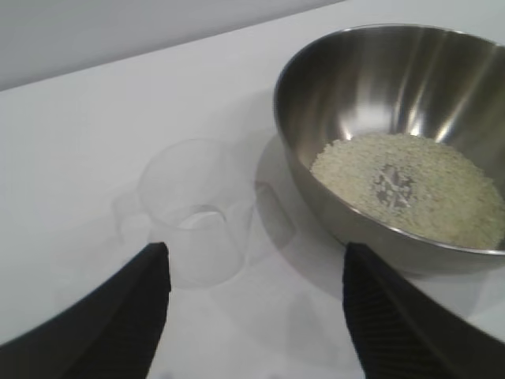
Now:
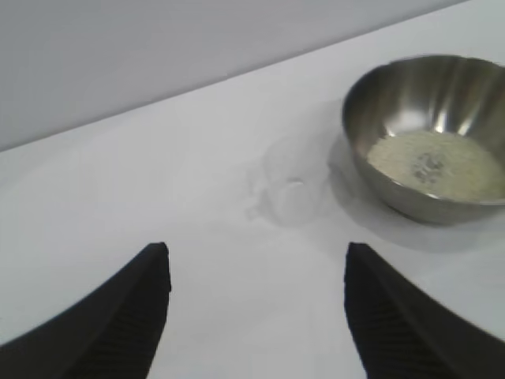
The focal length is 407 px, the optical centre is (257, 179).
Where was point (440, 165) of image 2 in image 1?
[410, 181]
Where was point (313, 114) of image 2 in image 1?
[236, 109]
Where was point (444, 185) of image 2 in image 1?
[421, 213]
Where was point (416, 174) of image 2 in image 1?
[379, 195]
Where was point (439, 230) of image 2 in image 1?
[420, 283]
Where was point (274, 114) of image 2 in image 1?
[180, 106]
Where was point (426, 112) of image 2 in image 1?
[392, 107]
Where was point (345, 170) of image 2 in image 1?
[281, 191]
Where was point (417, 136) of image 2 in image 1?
[377, 142]
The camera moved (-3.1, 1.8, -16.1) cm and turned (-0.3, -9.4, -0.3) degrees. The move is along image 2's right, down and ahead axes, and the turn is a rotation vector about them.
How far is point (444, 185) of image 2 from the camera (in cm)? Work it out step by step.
Same point in image 1: (421, 213)
Lens distortion: small
With the camera's turn undone = (421, 213) rotated by (0.3, 9.4, 0.3) degrees = (505, 215)
Disparity in x = 505 - 444 = 61 px
Pixels from centre = 505 - 257 = 248 px
Depth = (focal length × move right - pixels from centre × move ahead) / disparity = (407 × (-3.1) - 248 × (-16.1)) / 61 = (-1261.7 - (-3992.8)) / 61 = 2731.1 / 61 = 44.8 cm
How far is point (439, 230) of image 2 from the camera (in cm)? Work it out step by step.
Same point in image 1: (420, 283)
Lens distortion: small
With the camera's turn undone = (420, 283) rotated by (0.3, 9.4, 0.3) degrees = (503, 291)
Disparity in x = 503 - 439 = 64 px
Pixels from centre = 503 - 257 = 246 px
Depth = (focal length × move right - pixels from centre × move ahead) / disparity = (407 × (-3.1) - 246 × (-16.1)) / 64 = (-1261.7 - (-3960.6)) / 64 = 2698.9 / 64 = 42.2 cm
